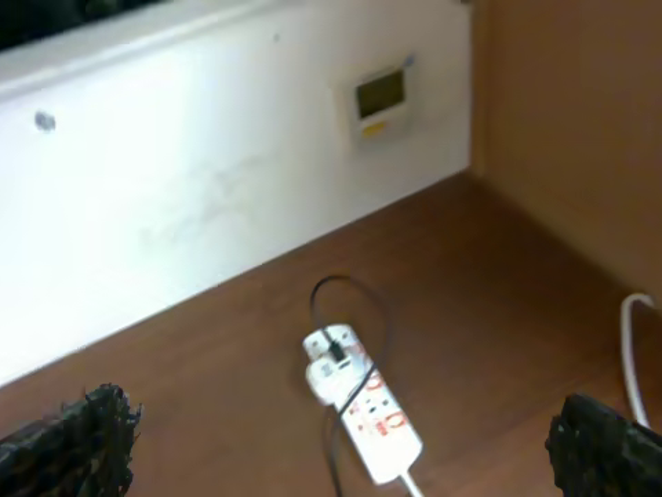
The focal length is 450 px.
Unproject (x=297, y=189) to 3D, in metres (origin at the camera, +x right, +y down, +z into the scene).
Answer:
(-0.053, -0.093, 0.714)

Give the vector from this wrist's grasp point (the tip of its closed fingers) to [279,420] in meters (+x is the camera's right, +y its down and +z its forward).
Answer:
(-0.067, 0.181, 0.469)

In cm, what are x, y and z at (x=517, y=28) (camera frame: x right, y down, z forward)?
(25.5, -30.0, 59.7)

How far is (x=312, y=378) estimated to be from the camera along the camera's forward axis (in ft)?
1.741

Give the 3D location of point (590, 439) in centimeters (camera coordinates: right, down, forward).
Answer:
(4.8, 3.5, 8.0)

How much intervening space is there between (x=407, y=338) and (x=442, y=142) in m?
0.368

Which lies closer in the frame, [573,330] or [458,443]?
[458,443]

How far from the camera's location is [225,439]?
22.06 inches

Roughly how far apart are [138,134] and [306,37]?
0.246m

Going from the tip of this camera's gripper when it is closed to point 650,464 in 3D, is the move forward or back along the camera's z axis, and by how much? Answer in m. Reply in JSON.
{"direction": "back", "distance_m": 0.030}

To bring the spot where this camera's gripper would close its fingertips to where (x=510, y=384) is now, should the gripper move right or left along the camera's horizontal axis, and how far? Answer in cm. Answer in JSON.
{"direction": "right", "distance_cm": 21.9}

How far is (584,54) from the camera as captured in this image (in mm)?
522

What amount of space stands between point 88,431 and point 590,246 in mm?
707

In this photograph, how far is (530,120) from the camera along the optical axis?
0.647m

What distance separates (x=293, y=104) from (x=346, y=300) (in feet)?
0.966

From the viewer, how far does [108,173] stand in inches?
22.61

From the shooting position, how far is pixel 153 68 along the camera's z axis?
1.717 ft

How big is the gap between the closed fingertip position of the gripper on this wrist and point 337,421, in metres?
0.485

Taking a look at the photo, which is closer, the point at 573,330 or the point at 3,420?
the point at 573,330

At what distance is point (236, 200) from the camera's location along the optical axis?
0.679 meters

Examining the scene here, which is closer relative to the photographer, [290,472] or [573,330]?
[290,472]

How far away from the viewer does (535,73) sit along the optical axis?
23.64 inches

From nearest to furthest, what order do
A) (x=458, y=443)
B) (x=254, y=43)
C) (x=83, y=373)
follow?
(x=458, y=443) < (x=254, y=43) < (x=83, y=373)

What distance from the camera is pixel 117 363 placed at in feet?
2.208

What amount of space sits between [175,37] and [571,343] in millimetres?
612

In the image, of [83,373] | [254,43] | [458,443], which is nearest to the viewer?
[458,443]

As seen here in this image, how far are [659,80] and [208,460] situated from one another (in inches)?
26.09
